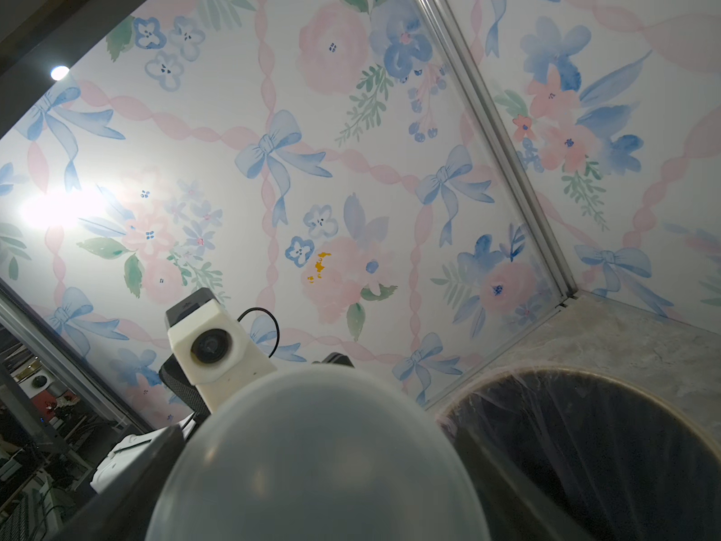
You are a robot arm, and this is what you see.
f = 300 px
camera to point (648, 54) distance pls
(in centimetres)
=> It's 41.3 centimetres away.
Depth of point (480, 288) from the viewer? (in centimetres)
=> Roughly 77.5 centimetres from the viewpoint.
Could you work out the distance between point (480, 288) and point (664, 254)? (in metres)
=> About 0.309 metres apart.
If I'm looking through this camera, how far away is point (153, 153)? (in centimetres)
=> That's 52.2 centimetres.
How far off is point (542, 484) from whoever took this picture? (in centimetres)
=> Roughly 39.2 centimetres.
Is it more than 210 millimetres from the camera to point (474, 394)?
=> Yep.
